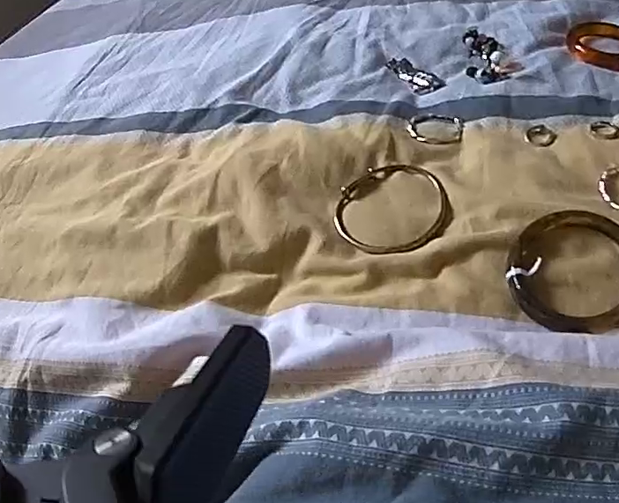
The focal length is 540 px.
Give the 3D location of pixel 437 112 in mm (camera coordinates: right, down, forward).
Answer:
(95, -104, 389)

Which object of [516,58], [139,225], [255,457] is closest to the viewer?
[255,457]

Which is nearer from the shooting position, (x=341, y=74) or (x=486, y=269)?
(x=486, y=269)

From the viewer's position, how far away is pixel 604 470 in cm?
18.0

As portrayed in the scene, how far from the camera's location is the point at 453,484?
19.0cm

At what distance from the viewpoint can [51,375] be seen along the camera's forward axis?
30.5 cm

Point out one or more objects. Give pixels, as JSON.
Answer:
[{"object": "dark bangle", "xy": [577, 271]}, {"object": "amber bangle", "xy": [606, 44]}, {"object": "thin gold hoop", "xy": [390, 207]}]

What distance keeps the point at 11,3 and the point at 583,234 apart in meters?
1.665

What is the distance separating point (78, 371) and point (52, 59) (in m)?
0.507

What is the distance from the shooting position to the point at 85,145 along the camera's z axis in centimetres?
46.6

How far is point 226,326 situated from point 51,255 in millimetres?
174

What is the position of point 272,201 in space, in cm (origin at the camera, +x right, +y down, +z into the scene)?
(-2.5, -3.2, 35.4)

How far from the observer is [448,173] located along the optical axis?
340 mm

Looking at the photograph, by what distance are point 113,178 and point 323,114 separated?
7.11 inches

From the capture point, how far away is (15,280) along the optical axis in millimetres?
377

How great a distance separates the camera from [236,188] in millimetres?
372

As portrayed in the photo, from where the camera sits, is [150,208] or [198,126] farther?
[198,126]

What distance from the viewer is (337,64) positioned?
46.0 centimetres
